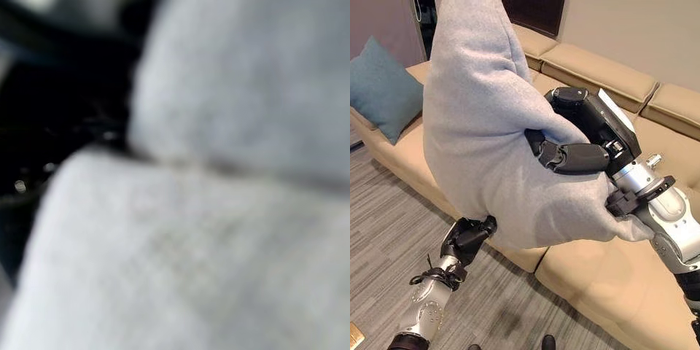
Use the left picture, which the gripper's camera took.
Depth reading at the surface at x=95, y=294 in mm? Say it as you would aloud.
Answer:
Forty-nine millimetres.
Give an estimate of the distance between the surface at x=95, y=294 and the surface at x=74, y=174. In mm, please. Say it as you would aloud.
Answer:
Thirty-two millimetres.
Estimate the true distance between the surface at x=342, y=217 and the surface at x=218, y=31. In mm, please. Say it as you would aloud.
Answer:
Forty-nine millimetres.
Between the surface at x=113, y=120 and the surface at x=226, y=219, how far is it in mm? Say it as you would aloud.
Answer:
Forty-one millimetres.
Could you estimate how far the surface at x=74, y=174 is from the camera in mm? Say it as you would aloud.
Answer:
Sixty-two millimetres.
